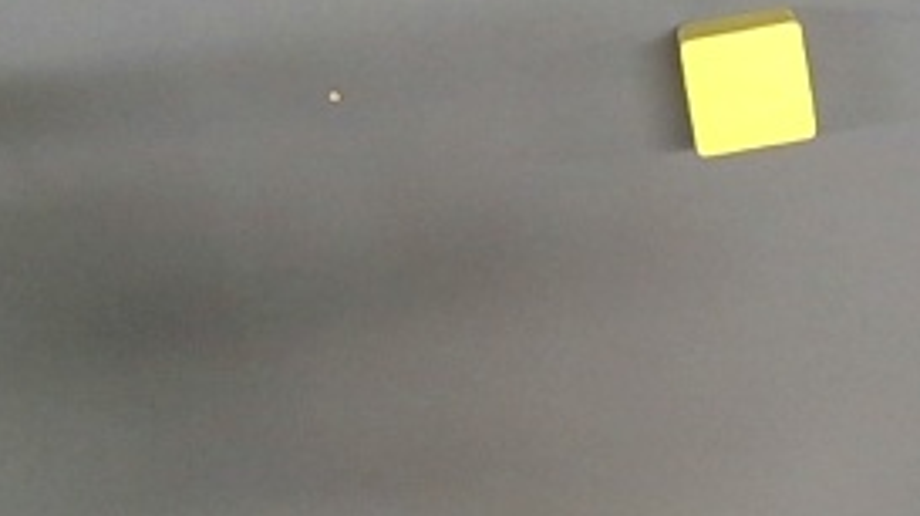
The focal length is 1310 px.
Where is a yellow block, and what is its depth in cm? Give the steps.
Pixel: (743, 65)
Edges: (737, 19), (757, 145)
Size in the image = √((757 − 737)² + (145 − 19)²) = 128 px
Actual size ≈ 5.3 cm
Depth = focal length × actual size ÷ size in the image = 1310 × 5.3 ÷ 128 = 54.2 cm
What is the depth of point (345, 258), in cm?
60.1
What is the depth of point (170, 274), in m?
0.606
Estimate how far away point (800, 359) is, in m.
0.604
